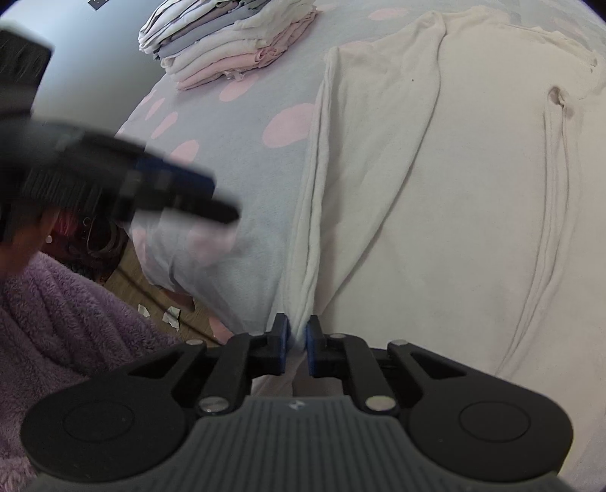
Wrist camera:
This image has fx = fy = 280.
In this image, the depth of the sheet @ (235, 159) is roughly 30.5 centimetres.
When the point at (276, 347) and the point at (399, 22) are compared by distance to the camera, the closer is the point at (276, 347).
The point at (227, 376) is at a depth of 6.8 centimetres.
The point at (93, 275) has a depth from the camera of 119.4 centimetres.
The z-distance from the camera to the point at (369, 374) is 7.0 centimetres.
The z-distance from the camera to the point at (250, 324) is 21.8 centimetres.
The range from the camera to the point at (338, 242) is 20.4 centimetres.
